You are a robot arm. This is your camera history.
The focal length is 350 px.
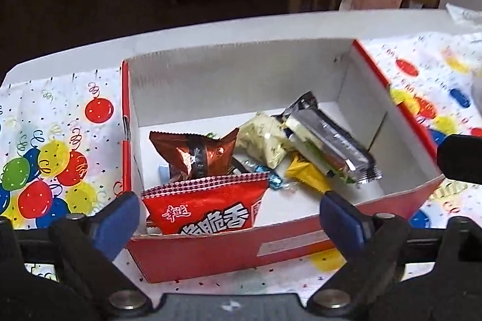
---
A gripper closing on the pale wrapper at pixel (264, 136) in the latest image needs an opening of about 6.3 cm.
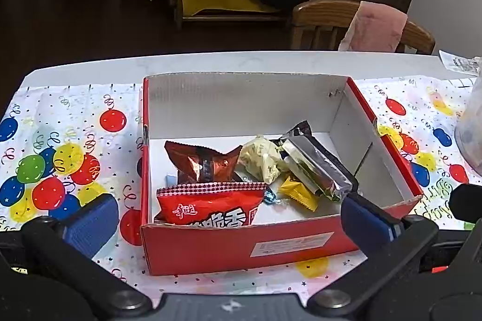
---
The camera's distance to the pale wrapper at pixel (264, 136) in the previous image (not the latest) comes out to 36.9 cm.
